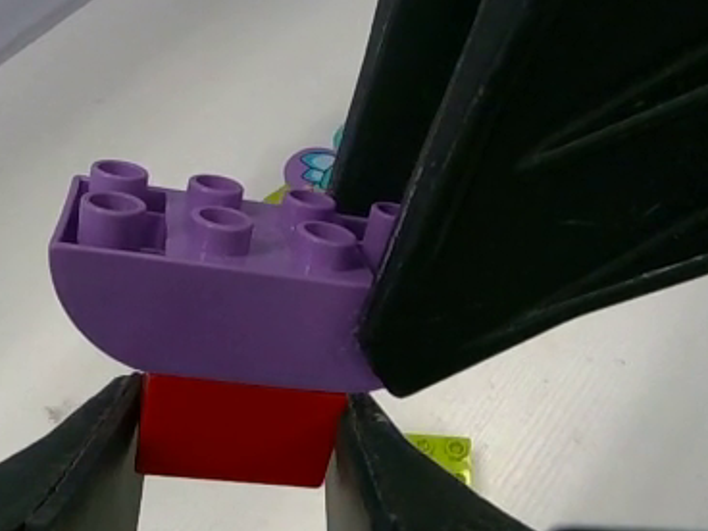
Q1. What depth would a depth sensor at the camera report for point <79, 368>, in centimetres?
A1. approximately 40.8 centimetres

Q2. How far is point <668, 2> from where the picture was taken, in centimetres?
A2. approximately 9.2 centimetres

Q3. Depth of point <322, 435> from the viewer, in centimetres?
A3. approximately 12.2 centimetres

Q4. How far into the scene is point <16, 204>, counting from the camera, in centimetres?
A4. approximately 47.4 centimetres

